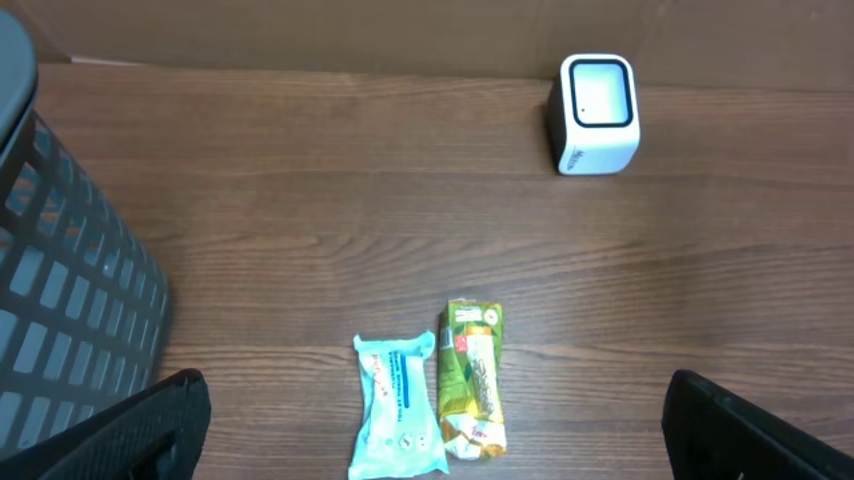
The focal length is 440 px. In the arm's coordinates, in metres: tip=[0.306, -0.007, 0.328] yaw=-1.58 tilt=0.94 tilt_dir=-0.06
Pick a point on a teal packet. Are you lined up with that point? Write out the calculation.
Teal packet: at (398, 452)
Spot straight below the gripper: (398, 447)
Gap right in the image ≈ 0.000 m
Gap up in the image ≈ -0.004 m
Image right, in the arm's axes = (cos(yaw), sin(yaw)) = (cos(-1.58), sin(-1.58)) = (-0.009, -1.000)
Image up, in the arm's axes = (-sin(yaw), cos(yaw)) = (1.000, -0.009)
Move = gap right × image right + gap up × image up = 0.000 × (-0.009, -1.000) + (-0.004) × (1.000, -0.009) = (-0.004, 0.000) m
Target = tip + move = (0.306, -0.007) + (-0.004, 0.000) = (0.302, -0.007) m
Distance to move = √((-0.004)² + 0.000²) = 0.004 m
Lined up (within 0.02 m)? 0.004 < 0.02, so yes
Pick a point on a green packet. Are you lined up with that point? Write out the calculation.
Green packet: at (473, 319)
Spot straight below the gripper: (398, 447)
Gap right in the image ≈ 0.063 m
Gap up in the image ≈ 0.108 m
Image right, in the arm's axes = (cos(yaw), sin(yaw)) = (cos(-1.58), sin(-1.58)) = (-0.009, -1.000)
Image up, in the arm's axes = (-sin(yaw), cos(yaw)) = (1.000, -0.009)
Move = gap right × image right + gap up × image up = 0.063 × (-0.009, -1.000) + 0.108 × (1.000, -0.009) = (0.107, -0.064) m
Target = tip + move = (0.306, -0.007) + (0.107, -0.064) = (0.413, -0.071) m
Distance to move = √(0.107² + (-0.064)²) = 0.125 m
Lined up (within 0.02 m)? 0.125 ≥ 0.02, so no
